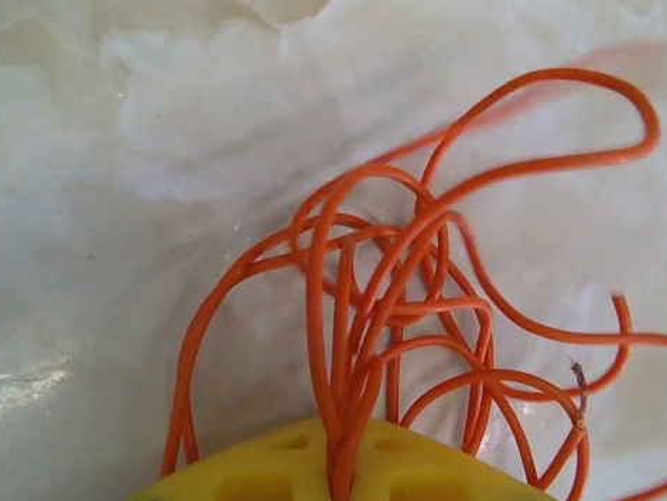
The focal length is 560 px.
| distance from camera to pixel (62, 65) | 9 cm |
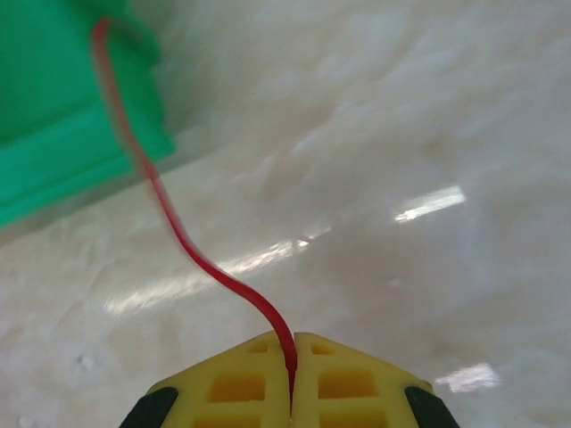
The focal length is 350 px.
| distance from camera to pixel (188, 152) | 16 cm |
